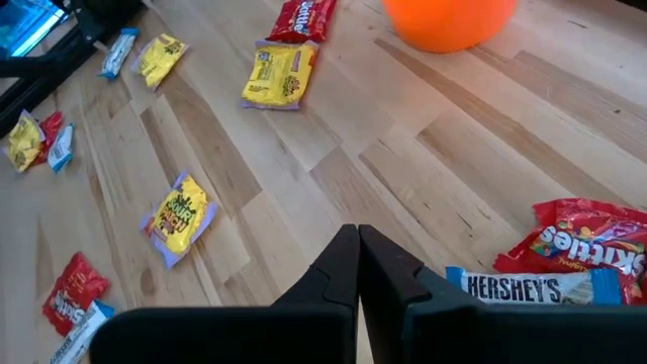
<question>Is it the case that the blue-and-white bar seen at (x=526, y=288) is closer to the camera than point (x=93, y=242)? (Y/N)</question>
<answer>Y</answer>
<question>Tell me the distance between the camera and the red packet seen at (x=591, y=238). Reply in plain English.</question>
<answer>The z-distance from the camera to the red packet seen at (x=591, y=238) is 7.6 inches.</answer>
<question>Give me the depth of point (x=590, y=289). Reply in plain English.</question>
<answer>Seen from the camera, point (x=590, y=289) lies at a depth of 7.3 inches.</answer>
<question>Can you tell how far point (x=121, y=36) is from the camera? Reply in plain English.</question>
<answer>From the lens, point (x=121, y=36) is about 19.9 inches away.</answer>
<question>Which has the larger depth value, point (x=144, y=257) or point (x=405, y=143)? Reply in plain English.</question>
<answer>Of point (x=144, y=257) and point (x=405, y=143), the one farther from the camera is point (x=144, y=257).</answer>
